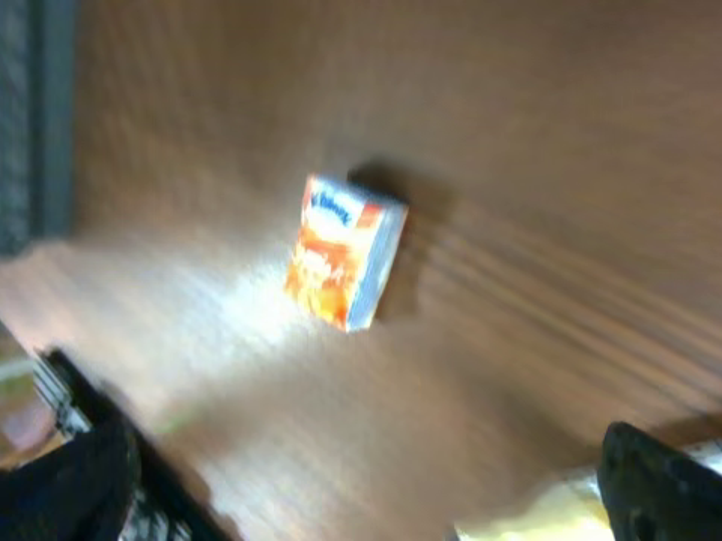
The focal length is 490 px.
[INFO] the packet @ (351, 226) distance (gripper tips): 6.3 inches
